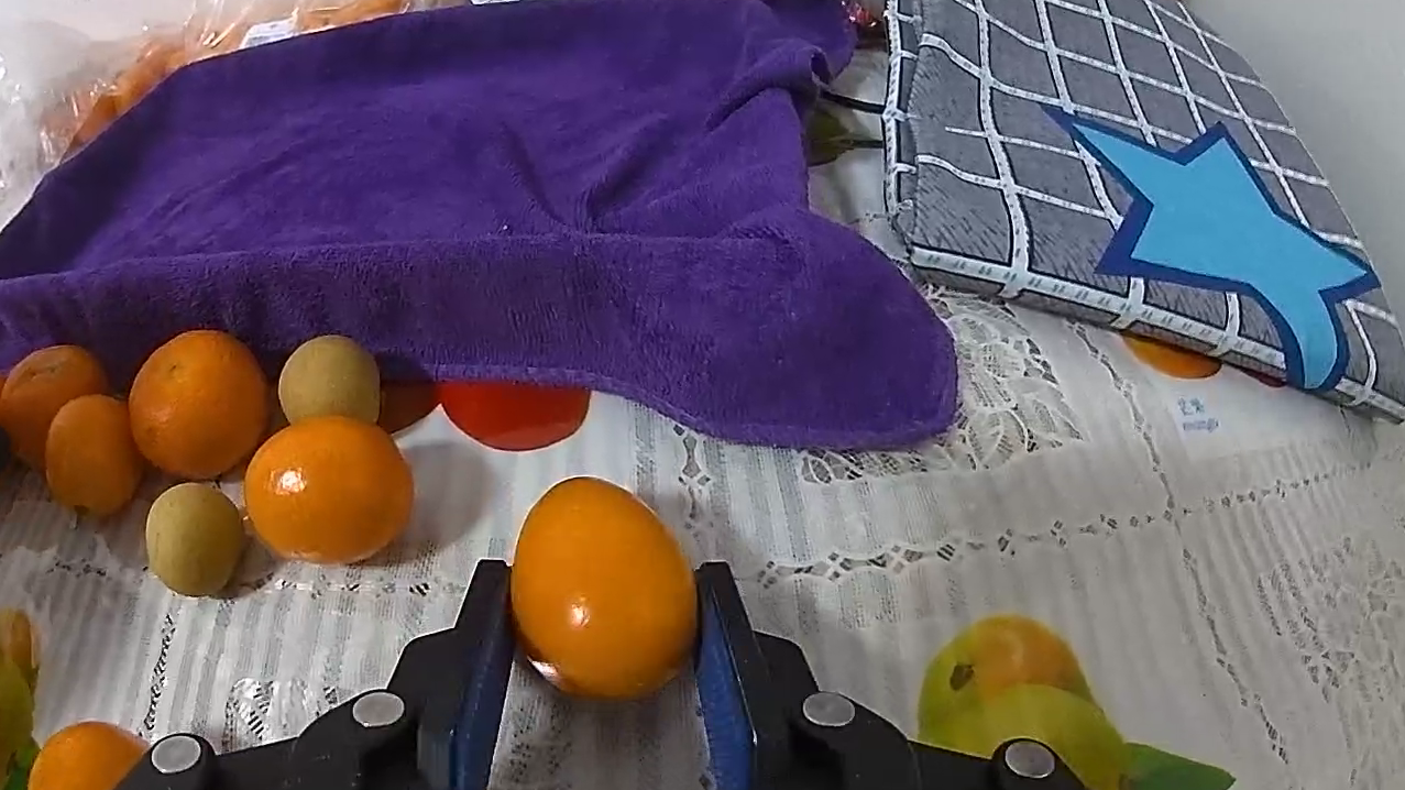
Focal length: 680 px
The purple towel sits 8.5 inches from the camera.
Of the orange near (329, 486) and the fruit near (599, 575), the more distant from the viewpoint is the orange.
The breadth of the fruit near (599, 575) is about 1.2 inches.
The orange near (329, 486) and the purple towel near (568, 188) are 5.3 inches apart.
